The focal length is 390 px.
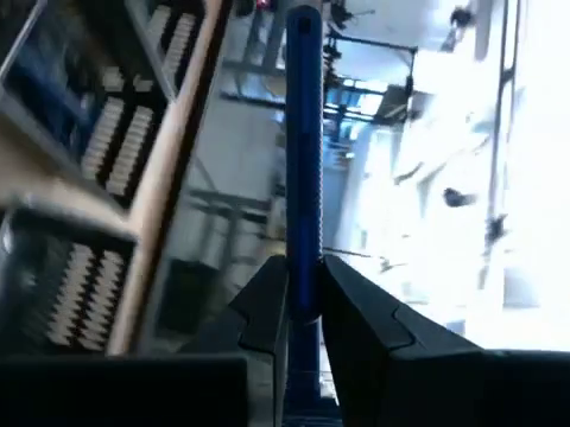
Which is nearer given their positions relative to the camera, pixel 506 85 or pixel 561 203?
pixel 561 203

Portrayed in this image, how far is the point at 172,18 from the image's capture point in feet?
1.186

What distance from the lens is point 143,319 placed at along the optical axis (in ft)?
1.576

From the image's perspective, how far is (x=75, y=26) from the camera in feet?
0.820

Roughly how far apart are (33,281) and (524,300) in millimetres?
3056

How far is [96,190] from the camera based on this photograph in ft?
0.801

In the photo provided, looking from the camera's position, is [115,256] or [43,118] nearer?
[43,118]

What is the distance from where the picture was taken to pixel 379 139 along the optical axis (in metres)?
3.665

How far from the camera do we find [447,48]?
3521 millimetres

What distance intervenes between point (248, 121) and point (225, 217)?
4.072 ft

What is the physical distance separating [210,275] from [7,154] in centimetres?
289.5

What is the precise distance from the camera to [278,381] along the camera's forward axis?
0.068 meters

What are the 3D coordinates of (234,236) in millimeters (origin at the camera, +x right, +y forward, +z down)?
(-414, 3148, 188)

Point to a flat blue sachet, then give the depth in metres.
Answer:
(303, 141), 0.104 metres

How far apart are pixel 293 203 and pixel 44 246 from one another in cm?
24.4

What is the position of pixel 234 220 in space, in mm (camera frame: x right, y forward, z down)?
(-413, 3141, 53)

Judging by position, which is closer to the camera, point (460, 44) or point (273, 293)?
point (273, 293)

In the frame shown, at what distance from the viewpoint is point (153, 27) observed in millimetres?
356
